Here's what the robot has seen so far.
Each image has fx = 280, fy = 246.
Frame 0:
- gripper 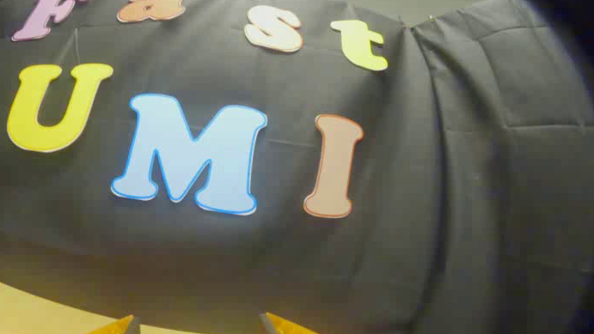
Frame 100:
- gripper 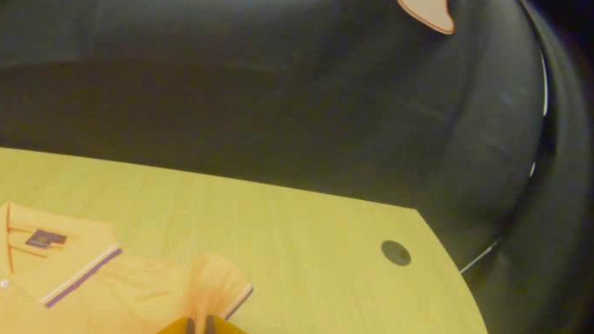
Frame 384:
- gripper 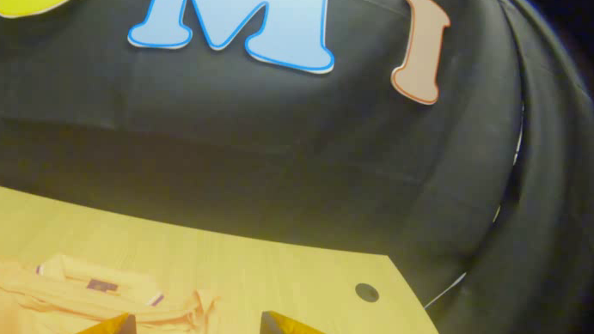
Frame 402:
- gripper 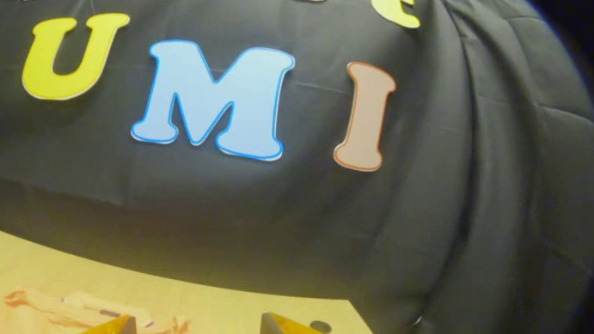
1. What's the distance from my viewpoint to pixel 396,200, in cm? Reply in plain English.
Pixel 396,200 appears at a camera distance of 72.5 cm.
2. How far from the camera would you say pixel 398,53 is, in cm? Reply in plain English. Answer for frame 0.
The camera is separated from pixel 398,53 by 96.9 cm.
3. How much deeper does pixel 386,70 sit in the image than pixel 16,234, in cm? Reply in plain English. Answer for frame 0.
The depth of pixel 386,70 exceeds that of pixel 16,234 by 51.5 cm.
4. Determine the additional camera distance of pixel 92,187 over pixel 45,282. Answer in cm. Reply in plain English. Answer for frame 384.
The depth of pixel 92,187 exceeds that of pixel 45,282 by 19.8 cm.
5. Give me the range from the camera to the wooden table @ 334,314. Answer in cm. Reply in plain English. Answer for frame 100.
From where the picture was taken, the wooden table @ 334,314 is about 24.6 cm away.
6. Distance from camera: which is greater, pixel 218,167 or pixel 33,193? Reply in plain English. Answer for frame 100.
Of pixel 218,167 and pixel 33,193, the more distant from the viewpoint is pixel 218,167.
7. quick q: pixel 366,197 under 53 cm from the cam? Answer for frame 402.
nope
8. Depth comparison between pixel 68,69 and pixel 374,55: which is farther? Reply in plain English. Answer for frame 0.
Between pixel 374,55 and pixel 68,69, the one that lies farther from the camera is pixel 374,55.
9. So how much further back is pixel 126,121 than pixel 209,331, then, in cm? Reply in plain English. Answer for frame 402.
The difference in camera distance, pixel 126,121 minus pixel 209,331, is 10.9 cm.
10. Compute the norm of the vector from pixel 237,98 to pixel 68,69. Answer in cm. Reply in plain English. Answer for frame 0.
Pixel 237,98 and pixel 68,69 are 51.7 cm apart.
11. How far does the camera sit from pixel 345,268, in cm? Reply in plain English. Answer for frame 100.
The range from the camera to pixel 345,268 is 31.8 cm.
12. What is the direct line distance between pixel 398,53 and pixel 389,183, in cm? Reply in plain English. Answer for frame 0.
The 3D distance between pixel 398,53 and pixel 389,183 comes to 60.5 cm.
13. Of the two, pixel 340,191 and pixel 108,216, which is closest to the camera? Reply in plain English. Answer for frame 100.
Between pixel 340,191 and pixel 108,216, the one that comes first in depth is pixel 108,216.
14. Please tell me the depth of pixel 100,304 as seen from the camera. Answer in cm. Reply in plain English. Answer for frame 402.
The depth of pixel 100,304 is 37.9 cm.
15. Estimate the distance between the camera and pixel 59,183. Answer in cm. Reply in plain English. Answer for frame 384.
From the lens, pixel 59,183 is about 38.5 cm away.
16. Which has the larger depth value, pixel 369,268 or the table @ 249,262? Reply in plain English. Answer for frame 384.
Out of pixel 369,268 and the table @ 249,262, the one further from the camera is pixel 369,268.
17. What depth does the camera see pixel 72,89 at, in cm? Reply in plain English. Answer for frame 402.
The z-distance from the camera to pixel 72,89 is 48.8 cm.
